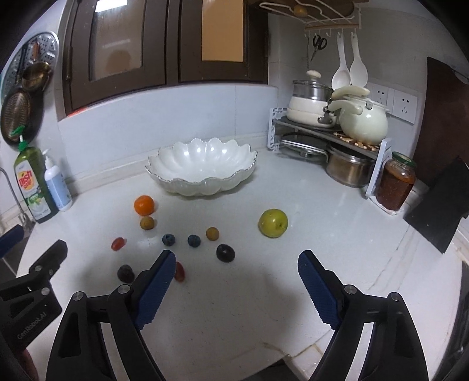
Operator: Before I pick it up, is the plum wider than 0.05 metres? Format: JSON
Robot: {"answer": false}
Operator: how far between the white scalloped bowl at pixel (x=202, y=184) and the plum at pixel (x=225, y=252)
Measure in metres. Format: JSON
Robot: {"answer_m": 0.144}
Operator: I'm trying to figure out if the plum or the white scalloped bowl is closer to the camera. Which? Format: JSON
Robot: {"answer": "plum"}
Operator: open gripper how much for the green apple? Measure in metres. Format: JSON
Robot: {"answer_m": 0.049}
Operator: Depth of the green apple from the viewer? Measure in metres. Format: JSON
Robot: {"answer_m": 0.282}
